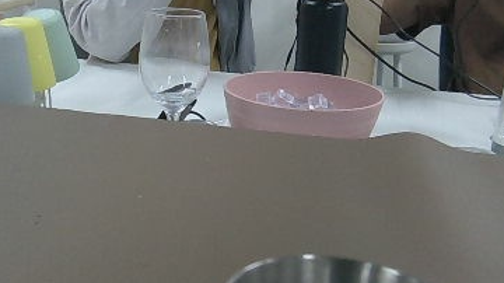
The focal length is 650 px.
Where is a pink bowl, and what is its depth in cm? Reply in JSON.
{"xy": [328, 125], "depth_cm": 71.9}
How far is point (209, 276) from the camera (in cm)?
36.1
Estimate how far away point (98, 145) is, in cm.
55.5
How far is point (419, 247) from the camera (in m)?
0.405
